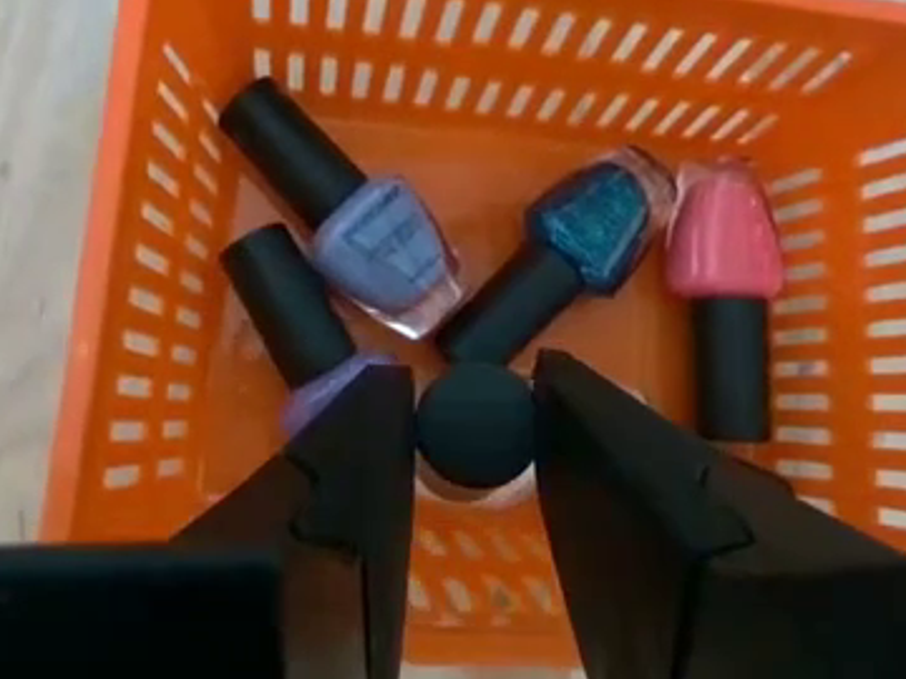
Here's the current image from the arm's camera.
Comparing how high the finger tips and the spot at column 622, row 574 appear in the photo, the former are higher.
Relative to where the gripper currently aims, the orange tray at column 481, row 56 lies 1 centimeter to the right and 3 centimeters up.
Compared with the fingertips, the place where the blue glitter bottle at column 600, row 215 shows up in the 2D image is higher.
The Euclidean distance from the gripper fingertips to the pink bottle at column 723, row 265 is 9 centimeters.
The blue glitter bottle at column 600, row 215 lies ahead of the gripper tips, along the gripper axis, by 6 centimeters.
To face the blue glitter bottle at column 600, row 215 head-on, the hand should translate 3 centimeters to the right and 0 centimeters up.
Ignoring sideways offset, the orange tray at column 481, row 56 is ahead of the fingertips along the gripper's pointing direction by 7 centimeters.
